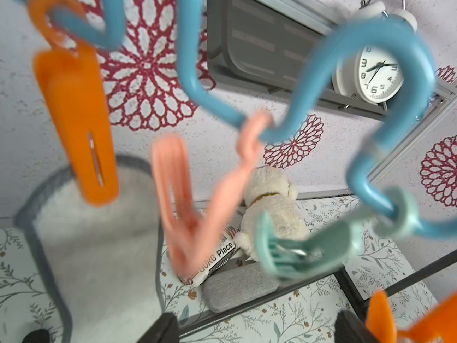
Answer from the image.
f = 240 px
1. Please estimate how far the alarm clock at pixel (367,77) lies ahead of the gripper tips along its pointing axis. Answer in cm. Leave out the unit.
34.2
2. Left of the end effector or right of it, where's the alarm clock at pixel (367,77)?
right
